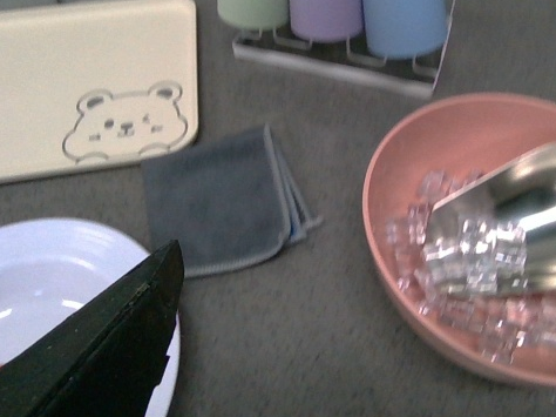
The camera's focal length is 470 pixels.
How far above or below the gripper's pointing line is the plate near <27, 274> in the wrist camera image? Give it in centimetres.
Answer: down: 18
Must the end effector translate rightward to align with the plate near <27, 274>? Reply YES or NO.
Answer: NO
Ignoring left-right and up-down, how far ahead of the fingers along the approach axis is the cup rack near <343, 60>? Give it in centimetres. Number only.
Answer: 42
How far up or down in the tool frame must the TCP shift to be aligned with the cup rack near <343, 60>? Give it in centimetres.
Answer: down: 10
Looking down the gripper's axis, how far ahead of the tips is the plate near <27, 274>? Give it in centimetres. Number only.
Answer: 17
